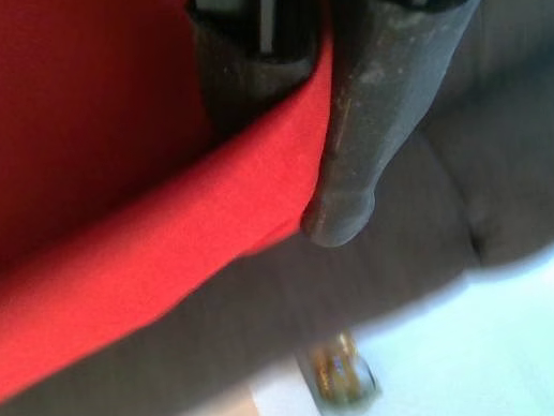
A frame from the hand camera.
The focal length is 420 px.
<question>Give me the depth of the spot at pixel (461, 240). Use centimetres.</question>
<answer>Maybe 54.6 centimeters.</answer>
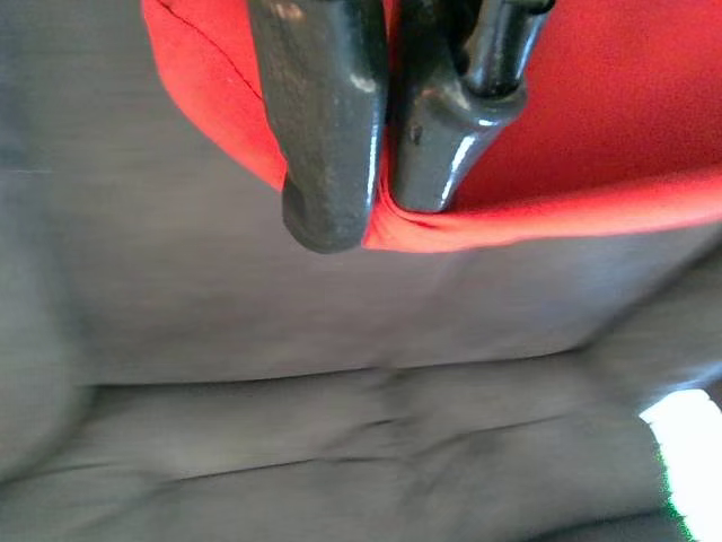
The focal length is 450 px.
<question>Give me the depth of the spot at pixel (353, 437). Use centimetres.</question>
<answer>Maybe 75.4 centimeters.</answer>
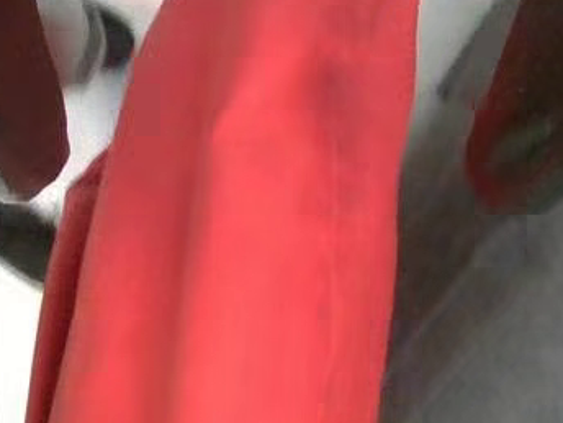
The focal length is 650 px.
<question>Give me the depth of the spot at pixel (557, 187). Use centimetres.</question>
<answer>Maybe 8.7 centimeters.</answer>
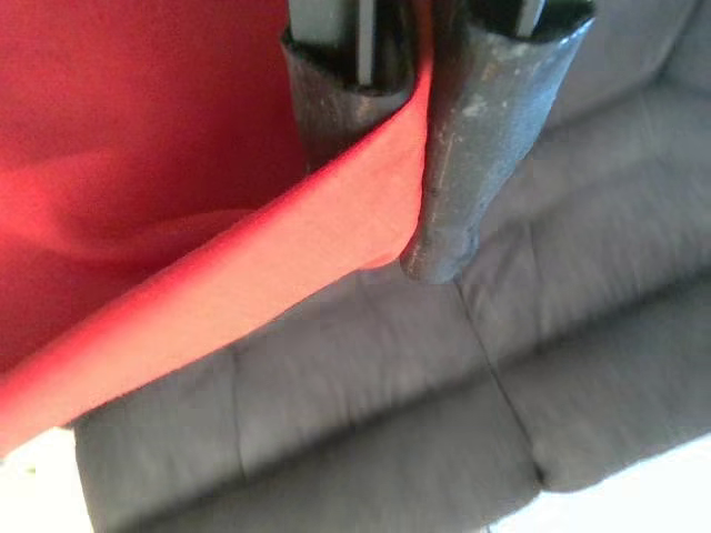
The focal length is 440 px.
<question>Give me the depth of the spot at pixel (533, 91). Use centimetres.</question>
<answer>Maybe 5.8 centimeters.</answer>
